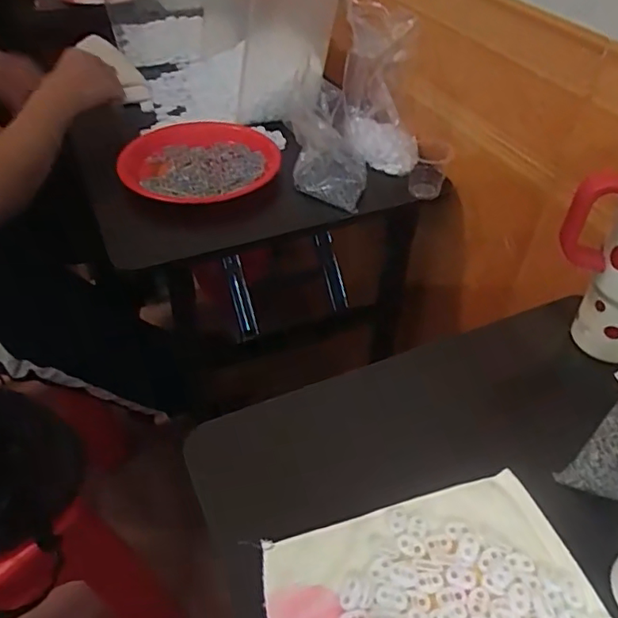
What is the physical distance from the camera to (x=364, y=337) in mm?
1006

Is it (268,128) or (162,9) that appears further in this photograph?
(162,9)

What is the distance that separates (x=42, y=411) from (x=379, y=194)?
0.602m

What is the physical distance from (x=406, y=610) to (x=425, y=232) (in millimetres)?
628

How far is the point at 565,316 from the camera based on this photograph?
2.086 feet

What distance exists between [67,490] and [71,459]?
0.046 metres

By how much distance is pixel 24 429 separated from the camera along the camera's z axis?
0.819 metres

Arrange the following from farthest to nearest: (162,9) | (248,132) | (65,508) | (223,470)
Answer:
(162,9)
(248,132)
(65,508)
(223,470)

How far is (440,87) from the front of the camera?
35.86 inches

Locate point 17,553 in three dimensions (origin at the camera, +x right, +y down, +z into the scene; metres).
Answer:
(-0.371, 0.310, 0.723)

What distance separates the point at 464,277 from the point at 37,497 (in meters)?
0.716

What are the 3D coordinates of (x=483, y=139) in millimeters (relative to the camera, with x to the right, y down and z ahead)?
(253, -245, 826)

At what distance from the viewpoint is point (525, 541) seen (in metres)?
0.448

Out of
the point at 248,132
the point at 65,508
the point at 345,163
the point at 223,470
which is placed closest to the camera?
the point at 223,470

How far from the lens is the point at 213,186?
84.6cm

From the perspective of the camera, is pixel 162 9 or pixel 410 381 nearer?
pixel 410 381

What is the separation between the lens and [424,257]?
97.0 cm

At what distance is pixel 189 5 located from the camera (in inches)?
58.20

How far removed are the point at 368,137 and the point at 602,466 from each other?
2.093 feet

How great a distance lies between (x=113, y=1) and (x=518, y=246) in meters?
1.208

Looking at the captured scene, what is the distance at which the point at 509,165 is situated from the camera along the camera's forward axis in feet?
2.721

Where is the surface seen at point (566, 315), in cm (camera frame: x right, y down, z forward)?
(28.8, 0.8, 63.7)

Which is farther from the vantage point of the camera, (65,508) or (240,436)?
(65,508)
